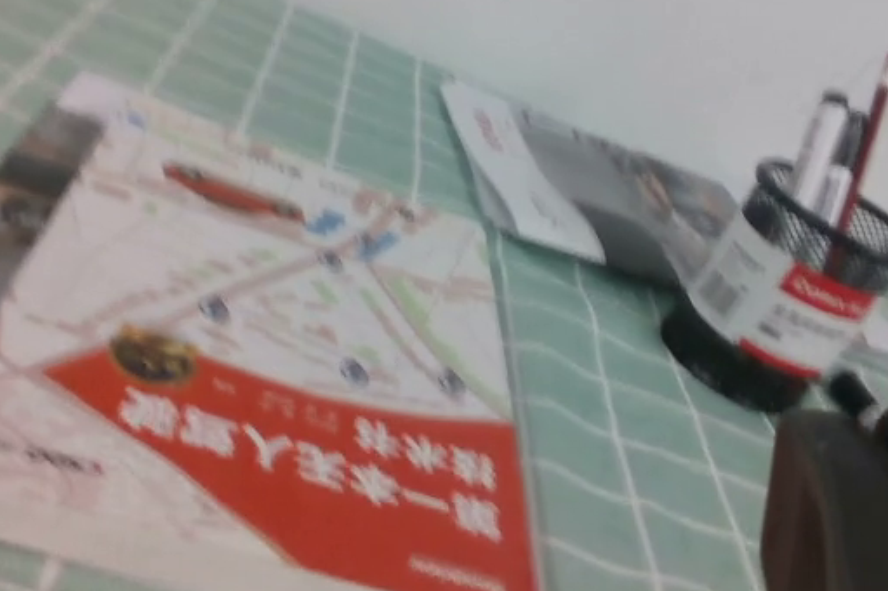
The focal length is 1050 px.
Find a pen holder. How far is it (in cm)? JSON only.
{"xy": [782, 296], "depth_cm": 50.8}
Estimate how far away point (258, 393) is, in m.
0.332
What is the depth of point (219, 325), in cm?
35.4
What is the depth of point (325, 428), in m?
0.333
